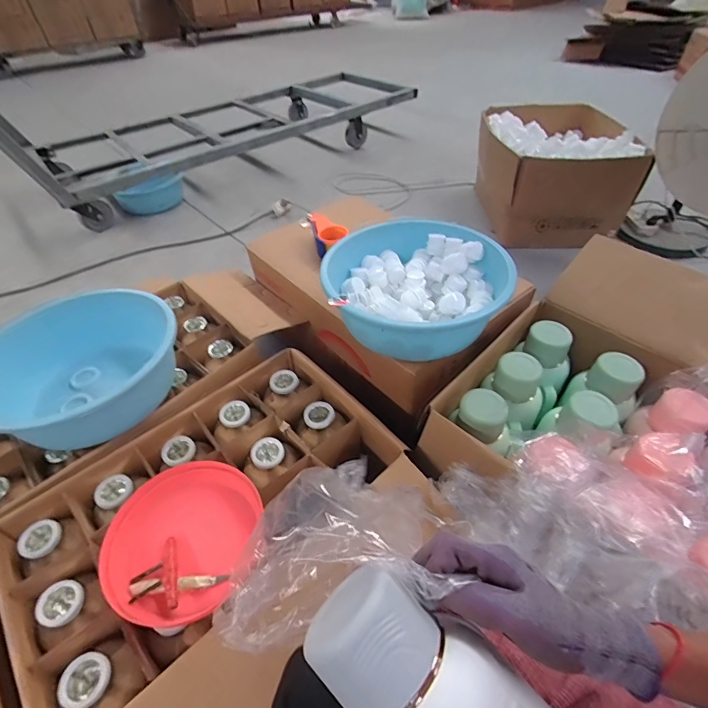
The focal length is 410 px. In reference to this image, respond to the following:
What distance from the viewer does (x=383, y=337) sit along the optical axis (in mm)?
735

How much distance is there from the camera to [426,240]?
0.895 m

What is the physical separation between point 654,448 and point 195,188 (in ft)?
6.929

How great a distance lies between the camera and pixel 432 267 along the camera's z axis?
2.892 feet

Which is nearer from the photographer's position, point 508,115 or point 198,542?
point 198,542

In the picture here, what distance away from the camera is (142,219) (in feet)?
6.262

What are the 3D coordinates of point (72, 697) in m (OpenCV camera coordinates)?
(-0.341, 0.416, 0.498)

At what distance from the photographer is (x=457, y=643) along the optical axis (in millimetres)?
289

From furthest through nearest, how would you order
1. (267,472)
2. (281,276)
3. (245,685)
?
1. (281,276)
2. (267,472)
3. (245,685)

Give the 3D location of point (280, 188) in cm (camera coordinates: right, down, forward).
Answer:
(-36.4, -82.1, 203.9)

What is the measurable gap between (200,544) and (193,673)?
0.160 metres

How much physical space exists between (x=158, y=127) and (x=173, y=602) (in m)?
2.274

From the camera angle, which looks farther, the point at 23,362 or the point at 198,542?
the point at 23,362

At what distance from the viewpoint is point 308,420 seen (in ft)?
2.558

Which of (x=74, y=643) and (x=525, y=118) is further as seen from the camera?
(x=525, y=118)

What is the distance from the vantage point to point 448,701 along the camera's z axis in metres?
0.270

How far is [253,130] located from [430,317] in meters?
2.000

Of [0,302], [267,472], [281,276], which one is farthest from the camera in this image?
[0,302]

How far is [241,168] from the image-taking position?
1976 millimetres

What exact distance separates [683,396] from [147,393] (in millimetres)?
954

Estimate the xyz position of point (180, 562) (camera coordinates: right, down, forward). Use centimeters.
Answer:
(-26.4, 31.6, 62.3)

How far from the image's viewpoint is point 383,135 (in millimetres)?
2255

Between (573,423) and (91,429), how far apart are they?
2.761 feet
